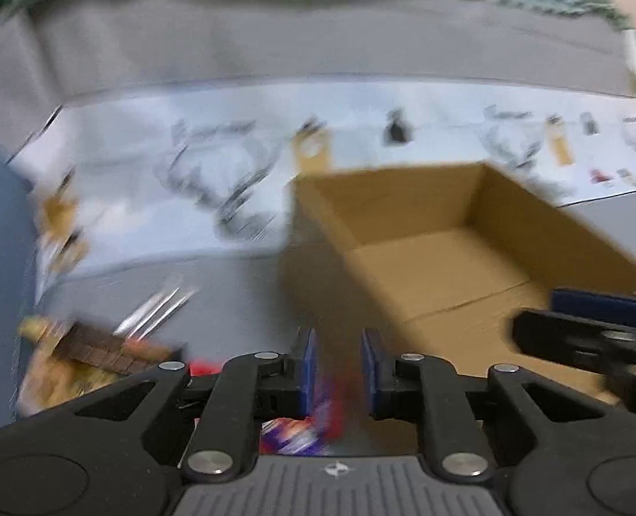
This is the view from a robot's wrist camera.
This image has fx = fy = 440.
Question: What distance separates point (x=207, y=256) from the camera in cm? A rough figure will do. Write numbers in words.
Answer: Fifty-one centimetres

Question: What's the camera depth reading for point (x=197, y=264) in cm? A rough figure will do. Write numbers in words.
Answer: Forty-nine centimetres

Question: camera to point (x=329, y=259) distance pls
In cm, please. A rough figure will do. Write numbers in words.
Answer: Thirty-seven centimetres

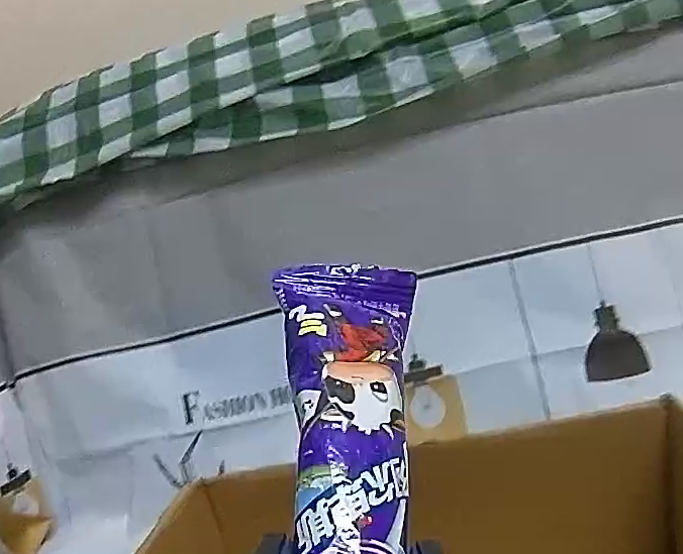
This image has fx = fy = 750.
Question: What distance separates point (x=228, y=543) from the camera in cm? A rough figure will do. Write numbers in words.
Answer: Forty-two centimetres

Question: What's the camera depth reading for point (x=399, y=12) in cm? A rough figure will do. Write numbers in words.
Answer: Sixty-eight centimetres

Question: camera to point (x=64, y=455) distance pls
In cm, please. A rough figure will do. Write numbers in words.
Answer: Sixty-eight centimetres

